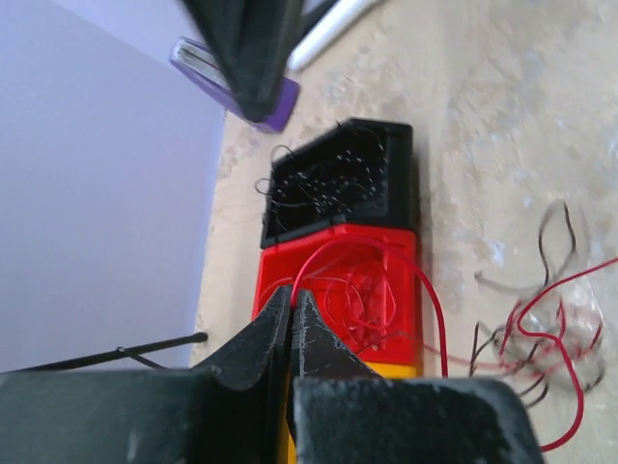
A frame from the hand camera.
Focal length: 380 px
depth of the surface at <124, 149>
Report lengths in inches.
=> 29.4
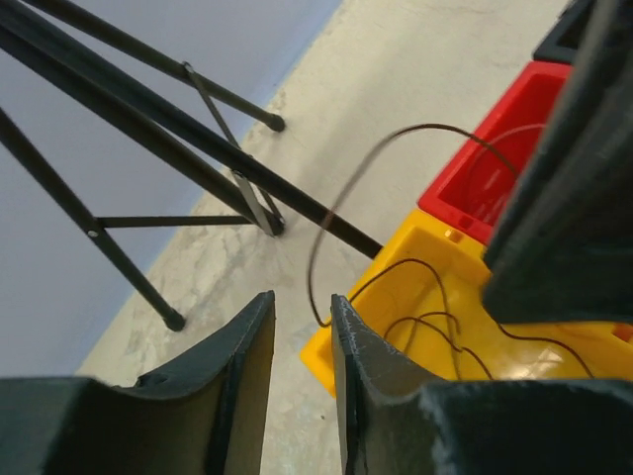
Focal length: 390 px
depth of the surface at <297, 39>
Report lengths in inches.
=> 20.7
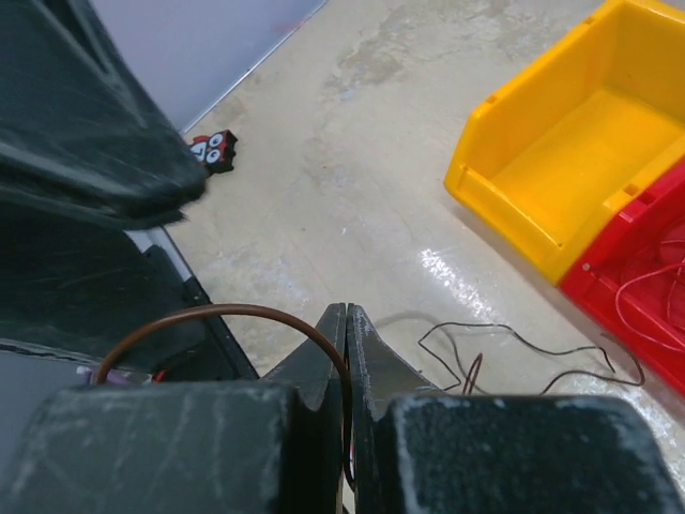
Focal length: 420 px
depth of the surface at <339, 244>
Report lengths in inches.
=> 15.4
